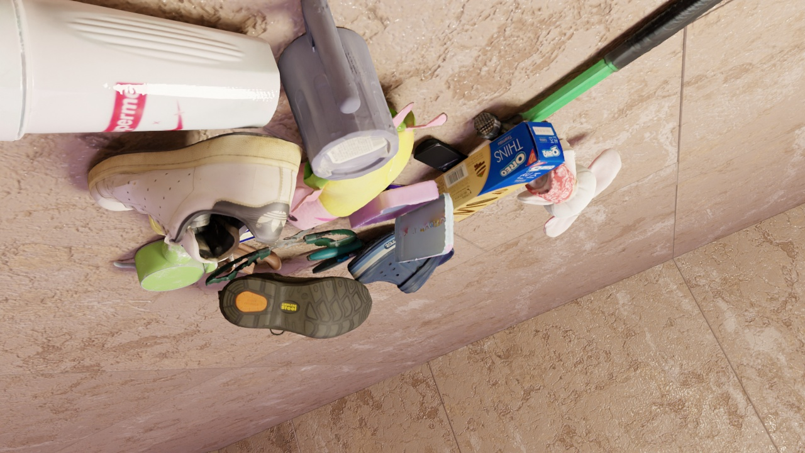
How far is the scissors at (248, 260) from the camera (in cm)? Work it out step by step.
Edge pixels: (207, 277), (363, 243)
Actual span across the view ≈ 21.6 cm
Apparent span = √((363 - 207)² + (277 - 243)²) = 160 px
Focal length ≈ 580 px
Distance = focal length · actual span / apparent span = 580 · 21.6 / 160 = 78.3 cm
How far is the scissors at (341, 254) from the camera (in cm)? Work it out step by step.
Edge pixels: (309, 261), (366, 240)
Actual span across the view ≈ 10.1 cm
Apparent span = √((366 - 309)² + (261 - 240)²) = 61 px
Distance = focal length · actual span / apparent span = 580 · 10.1 / 61 = 96.0 cm
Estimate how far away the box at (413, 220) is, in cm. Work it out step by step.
Edge pixels: (349, 221), (453, 221)
Actual span across the view ≈ 13.8 cm
Apparent span = 453 - 349 = 104 px
Distance = focal length · actual span / apparent span = 580 · 13.8 / 104 = 77.0 cm
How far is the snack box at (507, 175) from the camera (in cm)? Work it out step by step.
Edge pixels: (439, 191), (554, 129)
Actual span across the view ≈ 17.1 cm
Apparent span = √((554 - 439)² + (191 - 129)²) = 131 px
Distance = focal length · actual span / apparent span = 580 · 17.1 / 131 = 75.7 cm
